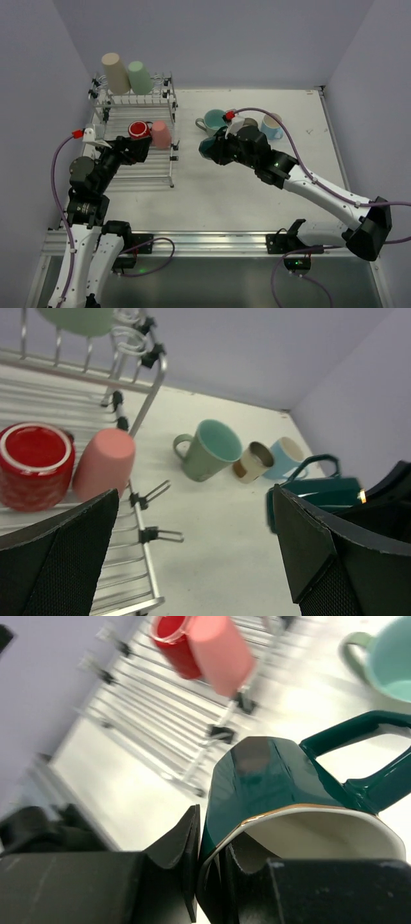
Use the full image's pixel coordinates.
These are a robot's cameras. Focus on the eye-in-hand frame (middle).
(1) Figure out the depth difference between the surface at x=81, y=491 and the closer red cup at x=32, y=464
Solution: ~75 mm
(2) What's the range from the camera to the surface at x=257, y=341?
Solution: ~725 mm
(3) Which is further into the scene, the surface at x=249, y=421 or the surface at x=174, y=587?
Solution: the surface at x=249, y=421
(4) Which sits closer to the camera, the surface at x=400, y=358 or the surface at x=134, y=590, in this frame?
Solution: the surface at x=134, y=590
(5) Please tell me the depth of the surface at x=170, y=399 as seen from the camera.
Solution: ~693 mm
